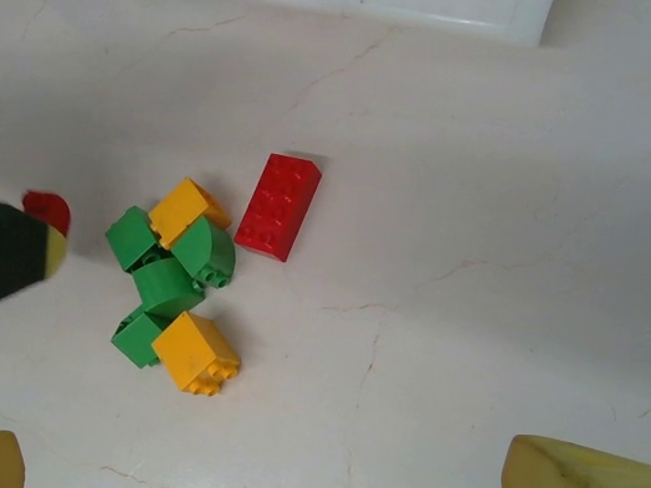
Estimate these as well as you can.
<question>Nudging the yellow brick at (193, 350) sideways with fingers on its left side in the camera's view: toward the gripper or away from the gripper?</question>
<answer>toward the gripper</answer>
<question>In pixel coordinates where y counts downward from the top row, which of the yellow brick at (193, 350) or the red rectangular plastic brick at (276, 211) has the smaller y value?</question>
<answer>the red rectangular plastic brick</answer>
